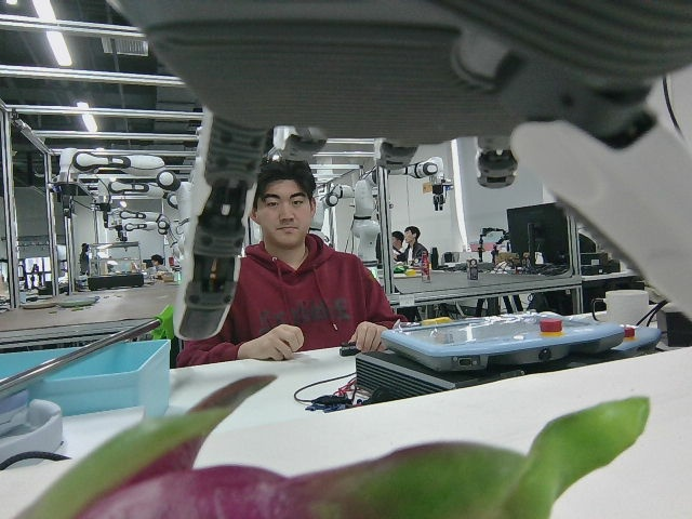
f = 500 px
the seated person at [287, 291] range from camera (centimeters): 139.4
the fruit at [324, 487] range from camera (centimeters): 10.1
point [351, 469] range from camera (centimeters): 10.3
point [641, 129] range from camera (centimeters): 7.5
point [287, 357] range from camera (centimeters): 108.3
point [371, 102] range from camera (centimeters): 9.2
